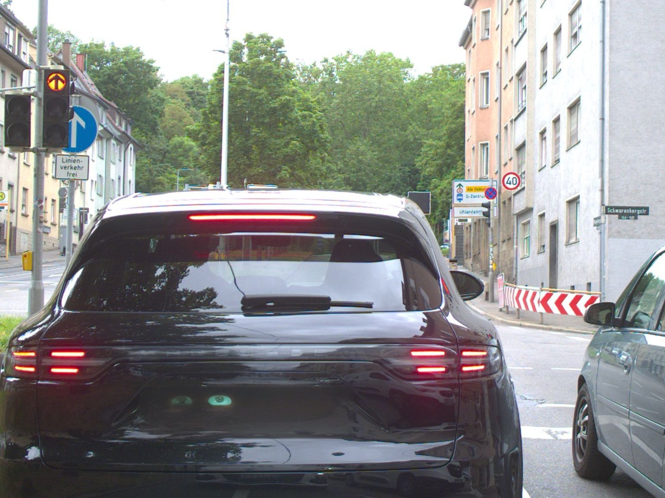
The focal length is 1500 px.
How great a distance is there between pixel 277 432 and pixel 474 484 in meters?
0.67

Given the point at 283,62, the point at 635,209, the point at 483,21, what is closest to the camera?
the point at 635,209

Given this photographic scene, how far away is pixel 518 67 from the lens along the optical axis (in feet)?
195

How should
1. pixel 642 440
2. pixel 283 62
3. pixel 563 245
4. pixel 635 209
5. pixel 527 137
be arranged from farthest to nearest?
pixel 283 62, pixel 527 137, pixel 563 245, pixel 635 209, pixel 642 440

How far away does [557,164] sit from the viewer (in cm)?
4892

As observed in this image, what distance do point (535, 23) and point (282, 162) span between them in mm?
13919

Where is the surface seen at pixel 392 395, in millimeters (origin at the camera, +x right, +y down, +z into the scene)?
(196, 482, 4939)

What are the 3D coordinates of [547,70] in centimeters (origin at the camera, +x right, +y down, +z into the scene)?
(722, -597, 5028)

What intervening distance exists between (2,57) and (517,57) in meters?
30.7

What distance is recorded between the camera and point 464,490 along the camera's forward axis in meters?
4.91

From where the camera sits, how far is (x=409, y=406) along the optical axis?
4.93 metres

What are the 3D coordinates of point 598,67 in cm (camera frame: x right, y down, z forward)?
(712, -483, 4004)

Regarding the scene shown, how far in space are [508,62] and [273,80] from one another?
9.89 meters

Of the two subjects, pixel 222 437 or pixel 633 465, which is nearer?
pixel 222 437

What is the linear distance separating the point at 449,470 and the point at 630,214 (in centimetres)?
3192

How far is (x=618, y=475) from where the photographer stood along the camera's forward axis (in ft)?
30.0

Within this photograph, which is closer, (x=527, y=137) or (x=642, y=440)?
(x=642, y=440)

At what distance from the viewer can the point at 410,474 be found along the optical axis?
15.8 feet

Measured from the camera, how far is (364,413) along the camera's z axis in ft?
16.3

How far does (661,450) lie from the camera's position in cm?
735

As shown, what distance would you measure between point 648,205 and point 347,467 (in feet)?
105

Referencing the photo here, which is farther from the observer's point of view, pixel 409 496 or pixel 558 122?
pixel 558 122

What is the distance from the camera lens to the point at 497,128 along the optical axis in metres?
64.7
